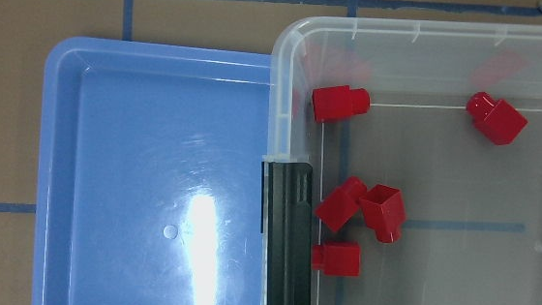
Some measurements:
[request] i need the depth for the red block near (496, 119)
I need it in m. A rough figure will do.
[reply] 0.46 metres
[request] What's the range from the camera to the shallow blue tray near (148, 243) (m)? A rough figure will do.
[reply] 0.49 metres
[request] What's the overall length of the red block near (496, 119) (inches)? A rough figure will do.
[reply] 2 inches
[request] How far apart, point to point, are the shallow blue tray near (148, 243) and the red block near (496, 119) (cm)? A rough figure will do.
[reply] 39 centimetres
